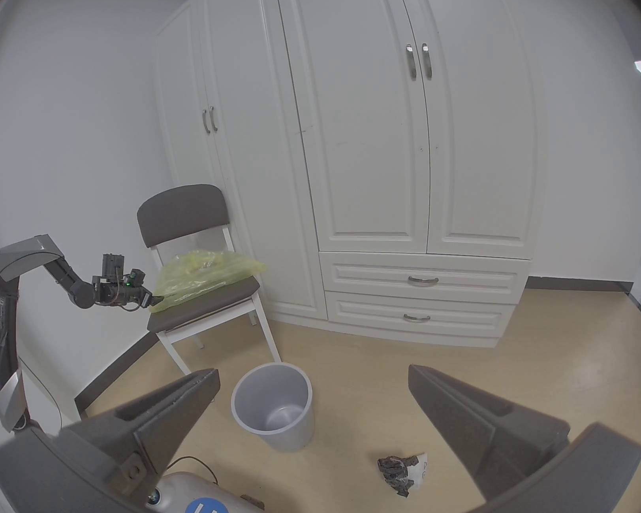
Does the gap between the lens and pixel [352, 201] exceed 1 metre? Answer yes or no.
no
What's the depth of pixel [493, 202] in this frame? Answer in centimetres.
roughly 52.0 centimetres
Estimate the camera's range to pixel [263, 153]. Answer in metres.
roughly 0.710 metres
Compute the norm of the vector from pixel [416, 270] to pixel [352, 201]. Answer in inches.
roughly 13.1 inches
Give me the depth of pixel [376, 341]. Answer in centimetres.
roughly 90.0 centimetres
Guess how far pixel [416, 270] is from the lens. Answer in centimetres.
roughly 69.8 centimetres
